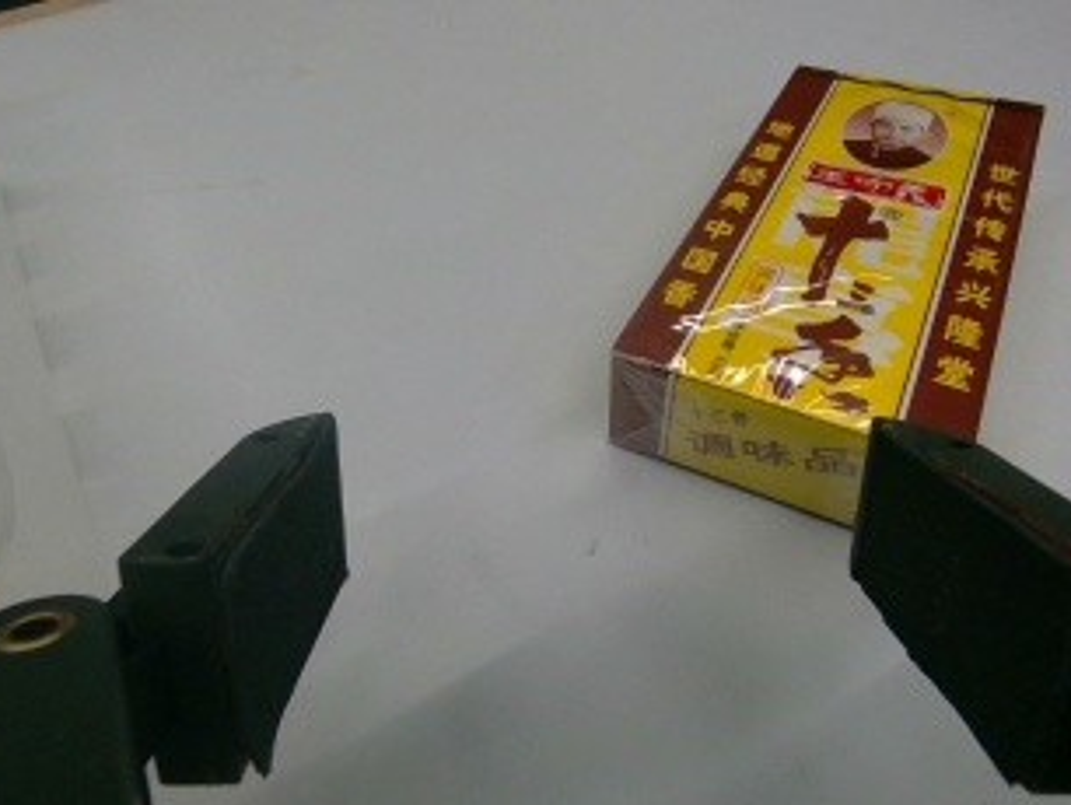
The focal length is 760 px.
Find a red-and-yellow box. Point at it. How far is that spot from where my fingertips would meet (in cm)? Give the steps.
Where the fingertips would meet: pixel (594, 463), depth ≈ 11.2 cm
Red-and-yellow box: pixel (810, 327), depth ≈ 13.1 cm
Ahead = object depth - fingertip depth = 13.1 - 11.2 = 1.9 cm
Right of the fingertips ≈ 3.9 cm
Down from the fingertips ≈ -2.2 cm
Total distance = sqrt(ahead^2 + right^2 + down^2) = sqrt(1.9^2 + 3.9^2 + (-2.2)^2) = 4.9 cm
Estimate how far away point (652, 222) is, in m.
0.192
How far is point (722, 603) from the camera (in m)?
0.123
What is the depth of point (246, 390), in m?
0.162
